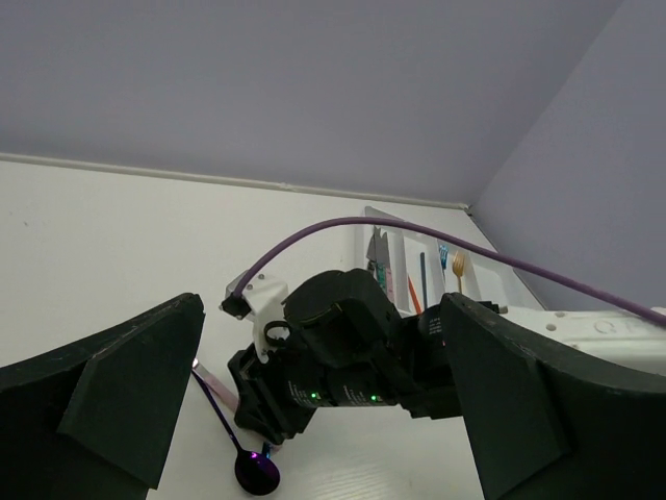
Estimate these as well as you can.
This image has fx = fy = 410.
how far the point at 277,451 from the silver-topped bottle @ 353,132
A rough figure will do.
I don't see any silver-topped bottle in this image.
Could you estimate how far the spoon bowl is from the camera? A rough figure will do.
Somewhere near 41 cm.
which one closer to camera, the point at 446,72 or the point at 28,264?
The point at 28,264 is the nearer one.
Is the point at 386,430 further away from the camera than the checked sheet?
I can't see the checked sheet here.
